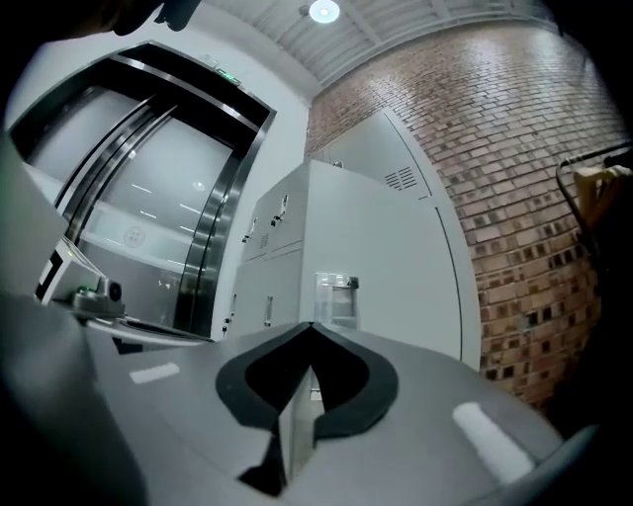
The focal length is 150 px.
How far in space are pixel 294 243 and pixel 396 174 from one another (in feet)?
1.206

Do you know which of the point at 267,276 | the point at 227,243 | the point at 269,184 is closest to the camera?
the point at 267,276

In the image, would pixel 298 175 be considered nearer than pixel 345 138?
No

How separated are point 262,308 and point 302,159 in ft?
5.360

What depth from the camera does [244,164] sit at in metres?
0.942

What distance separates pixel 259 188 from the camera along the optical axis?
101.1 cm

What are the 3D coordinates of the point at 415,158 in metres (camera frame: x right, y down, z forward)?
(0.243, -0.224, 0.288)

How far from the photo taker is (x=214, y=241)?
70.7cm

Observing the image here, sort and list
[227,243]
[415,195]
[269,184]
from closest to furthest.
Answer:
[415,195], [227,243], [269,184]

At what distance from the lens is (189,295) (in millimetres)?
697

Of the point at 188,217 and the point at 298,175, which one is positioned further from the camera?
the point at 188,217

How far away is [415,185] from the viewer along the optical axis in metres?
0.277

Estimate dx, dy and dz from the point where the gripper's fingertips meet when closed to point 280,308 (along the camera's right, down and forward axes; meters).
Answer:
(-0.105, 0.131, 0.342)

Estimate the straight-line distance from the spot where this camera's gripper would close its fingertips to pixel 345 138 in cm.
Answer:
64.2

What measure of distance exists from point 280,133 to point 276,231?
1.426 meters

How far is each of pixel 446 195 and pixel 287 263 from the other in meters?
0.468

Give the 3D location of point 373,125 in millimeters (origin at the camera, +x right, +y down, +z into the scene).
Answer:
(206, -449, 419)

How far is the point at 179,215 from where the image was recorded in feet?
2.422

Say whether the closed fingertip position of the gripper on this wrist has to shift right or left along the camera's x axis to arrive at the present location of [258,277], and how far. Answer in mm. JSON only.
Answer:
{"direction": "left", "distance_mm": 230}

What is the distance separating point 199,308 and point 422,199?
932 mm

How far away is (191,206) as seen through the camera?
0.806 m

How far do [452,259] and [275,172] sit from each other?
4.337 ft

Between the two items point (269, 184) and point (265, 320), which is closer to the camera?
point (265, 320)

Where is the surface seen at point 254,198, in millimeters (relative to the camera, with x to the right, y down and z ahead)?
(-422, -364, 960)

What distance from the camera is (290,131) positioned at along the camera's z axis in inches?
59.88

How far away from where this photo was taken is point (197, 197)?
0.843m

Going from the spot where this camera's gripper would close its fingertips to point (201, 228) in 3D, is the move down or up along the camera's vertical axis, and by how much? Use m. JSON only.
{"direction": "up", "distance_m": 0.197}
